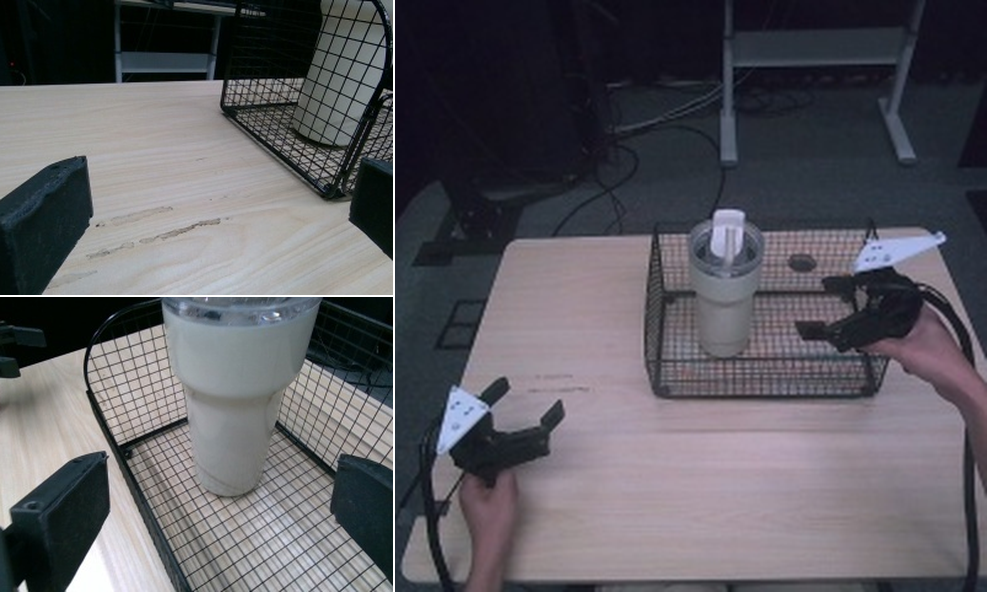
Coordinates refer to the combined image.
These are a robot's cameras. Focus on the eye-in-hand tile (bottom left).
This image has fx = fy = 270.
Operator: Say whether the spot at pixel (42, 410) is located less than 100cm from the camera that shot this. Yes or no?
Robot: Yes.
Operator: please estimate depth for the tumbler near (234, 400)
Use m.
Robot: 0.178m from the camera.
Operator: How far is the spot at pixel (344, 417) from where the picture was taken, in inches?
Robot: That's 14.3in.
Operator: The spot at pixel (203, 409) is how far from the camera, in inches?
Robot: Roughly 7.8in from the viewpoint.
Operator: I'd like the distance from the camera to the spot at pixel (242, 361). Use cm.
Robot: 15.3cm from the camera.
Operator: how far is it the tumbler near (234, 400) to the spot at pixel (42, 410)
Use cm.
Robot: About 35.0cm apart.
